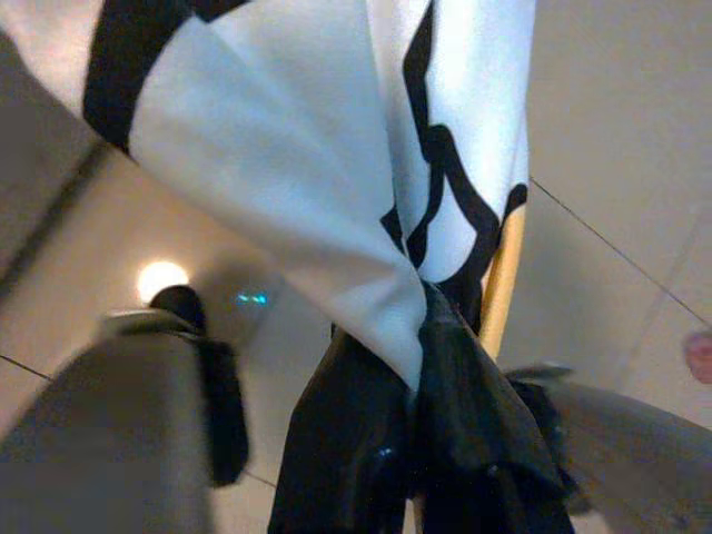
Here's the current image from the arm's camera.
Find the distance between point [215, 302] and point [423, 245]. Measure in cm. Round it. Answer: They're about 52 centimetres apart.
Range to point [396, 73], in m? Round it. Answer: 0.08 metres.
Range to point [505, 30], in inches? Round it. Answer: Approximately 4 inches.
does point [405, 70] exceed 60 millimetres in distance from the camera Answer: yep
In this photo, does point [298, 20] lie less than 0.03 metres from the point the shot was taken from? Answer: nope
